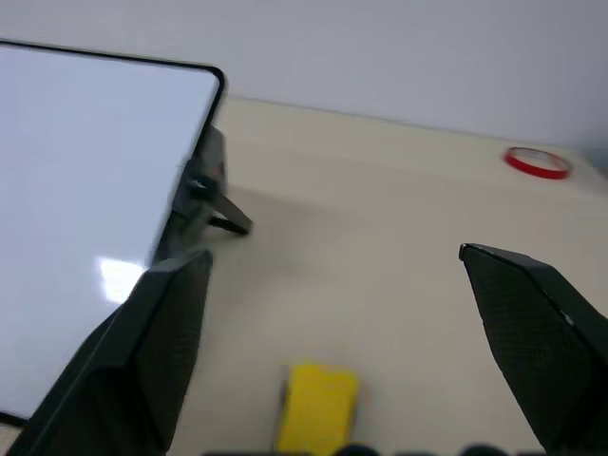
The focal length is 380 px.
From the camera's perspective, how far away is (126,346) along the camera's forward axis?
60mm

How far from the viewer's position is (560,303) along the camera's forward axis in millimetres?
68

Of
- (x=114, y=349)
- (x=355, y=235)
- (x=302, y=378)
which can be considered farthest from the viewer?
(x=355, y=235)

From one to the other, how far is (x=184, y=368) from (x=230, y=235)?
0.242m

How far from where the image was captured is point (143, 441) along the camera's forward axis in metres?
0.069

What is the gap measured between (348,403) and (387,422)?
0.029 m

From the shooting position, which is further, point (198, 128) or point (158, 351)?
point (198, 128)

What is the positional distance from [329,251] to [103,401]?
26.4 centimetres

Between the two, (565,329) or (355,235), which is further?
(355,235)

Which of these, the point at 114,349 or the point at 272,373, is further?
the point at 272,373

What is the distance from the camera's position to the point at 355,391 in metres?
0.192

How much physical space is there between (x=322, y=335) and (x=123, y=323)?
192mm

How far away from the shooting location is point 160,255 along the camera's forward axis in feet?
0.636

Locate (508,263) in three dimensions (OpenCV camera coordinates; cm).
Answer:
(4.6, 0.8, 8.2)

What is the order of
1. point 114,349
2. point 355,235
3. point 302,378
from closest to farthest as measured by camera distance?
point 114,349 → point 302,378 → point 355,235

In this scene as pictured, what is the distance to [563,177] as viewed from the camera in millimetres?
490

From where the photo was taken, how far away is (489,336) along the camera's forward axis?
0.296 ft

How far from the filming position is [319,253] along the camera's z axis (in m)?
0.314

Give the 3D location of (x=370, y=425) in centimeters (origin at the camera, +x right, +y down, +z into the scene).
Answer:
(3.8, 10.4, 19.6)

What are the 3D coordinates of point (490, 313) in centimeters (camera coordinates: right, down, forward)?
(4.6, 2.1, 9.0)

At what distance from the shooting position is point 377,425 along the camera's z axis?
7.71 inches
